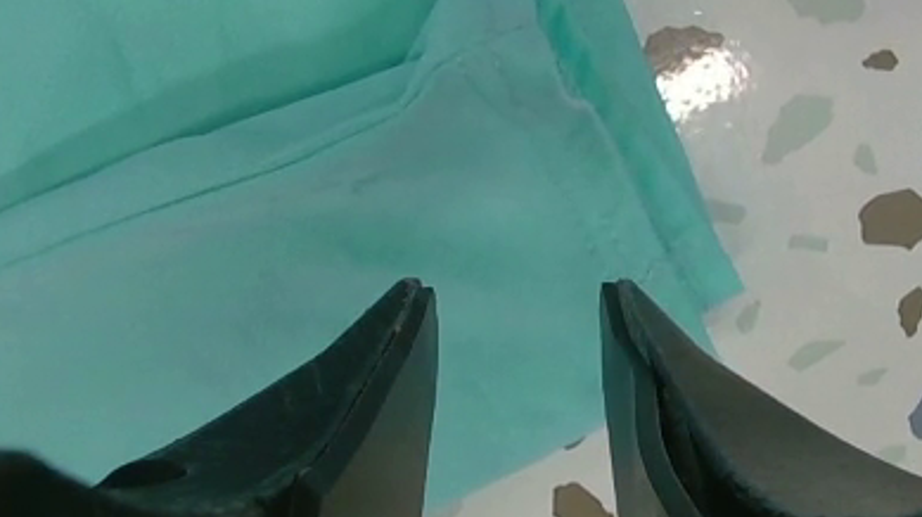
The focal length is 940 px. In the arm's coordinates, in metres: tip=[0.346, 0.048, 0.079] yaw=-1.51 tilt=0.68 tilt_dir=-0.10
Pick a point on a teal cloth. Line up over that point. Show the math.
Teal cloth: pixel (103, 316)
Where the gripper would land: (481, 213)
Error right in the picture ≈ -0.085 m
Error up in the picture ≈ -0.022 m
Picture right, in the arm's axes = (cos(yaw), sin(yaw)) = (cos(-1.51), sin(-1.51)) = (0.061, -0.998)
Picture up, in the arm's axes = (-sin(yaw), cos(yaw)) = (0.998, 0.061)
Move = error right * picture right + error up * picture up = -0.085 * (0.061, -0.998) + (-0.022) * (0.998, 0.061) = (-0.027, 0.083) m
Goal = tip + move = (0.346, 0.048) + (-0.027, 0.083) = (0.319, 0.131) m
Distance to move = sqrt((-0.027)^2 + 0.083^2) = 0.087 m
Lined up to begin with (within 0.02 m)? 0.087 >= 0.02, so no
